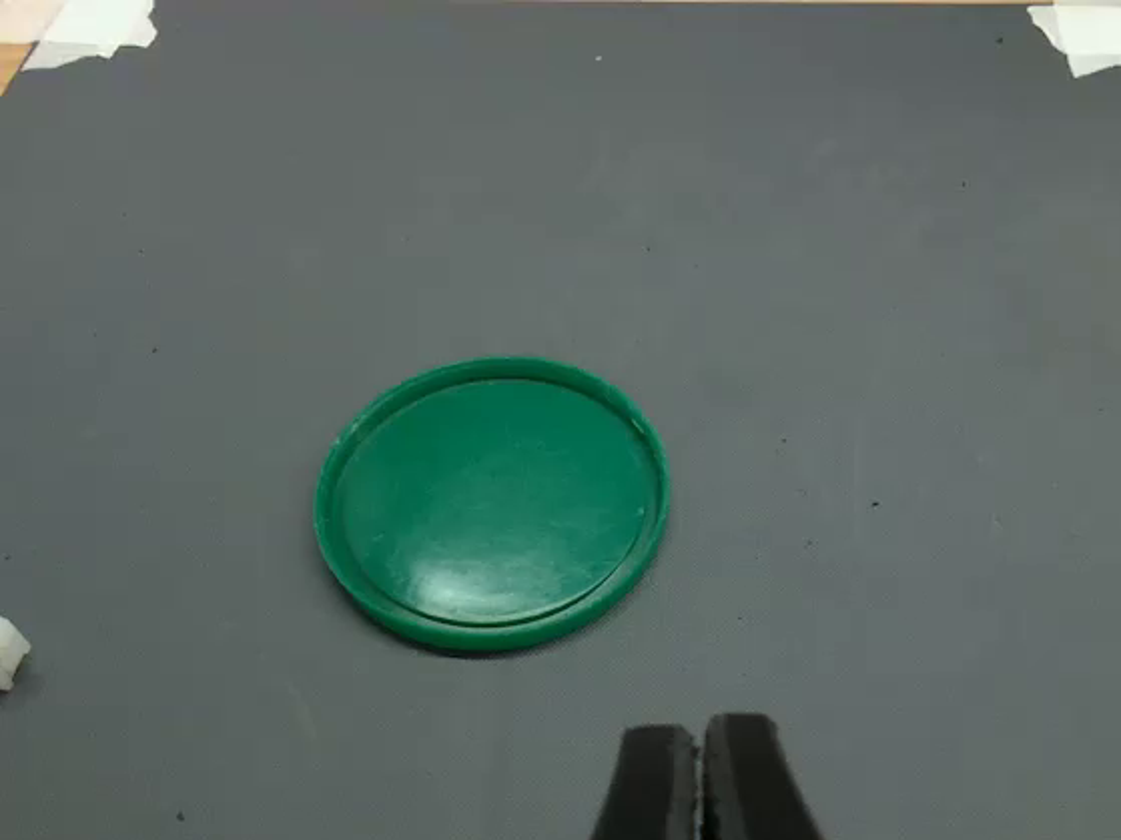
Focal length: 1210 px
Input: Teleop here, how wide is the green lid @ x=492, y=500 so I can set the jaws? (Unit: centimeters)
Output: Close to 8.5 centimeters.
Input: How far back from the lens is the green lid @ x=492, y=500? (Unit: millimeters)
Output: 301 millimeters.
